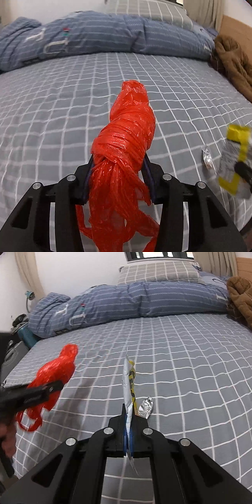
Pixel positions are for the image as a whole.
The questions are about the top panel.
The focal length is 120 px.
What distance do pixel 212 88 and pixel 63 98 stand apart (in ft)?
1.90

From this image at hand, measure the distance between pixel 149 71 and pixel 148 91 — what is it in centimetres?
16.0

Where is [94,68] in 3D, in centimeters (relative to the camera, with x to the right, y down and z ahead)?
(-12.2, -22.5, 41.8)

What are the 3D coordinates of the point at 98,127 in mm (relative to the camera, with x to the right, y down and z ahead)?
(-56, 2, 238)

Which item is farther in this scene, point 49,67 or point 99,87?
point 49,67

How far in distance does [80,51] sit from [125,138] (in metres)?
0.62

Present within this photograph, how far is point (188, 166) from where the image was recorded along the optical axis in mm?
194

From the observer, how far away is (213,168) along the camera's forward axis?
192mm

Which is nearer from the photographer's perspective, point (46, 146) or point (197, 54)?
point (46, 146)

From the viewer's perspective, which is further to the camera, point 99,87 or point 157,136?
point 99,87

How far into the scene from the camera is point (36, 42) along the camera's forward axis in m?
0.39

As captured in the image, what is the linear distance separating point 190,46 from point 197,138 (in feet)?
2.15

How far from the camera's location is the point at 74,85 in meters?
0.34

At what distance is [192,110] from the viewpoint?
295 mm

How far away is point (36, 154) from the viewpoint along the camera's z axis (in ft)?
0.60

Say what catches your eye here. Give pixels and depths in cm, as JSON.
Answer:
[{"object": "bundled red plastic bag", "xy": [129, 124], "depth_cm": 10.0}, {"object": "small crumpled foil wrapper", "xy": [208, 158], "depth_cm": 20.6}, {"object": "grey checked bed", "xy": [42, 116], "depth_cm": 24.4}]

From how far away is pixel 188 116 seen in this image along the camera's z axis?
27.9 cm

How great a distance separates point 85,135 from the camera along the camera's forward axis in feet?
0.73
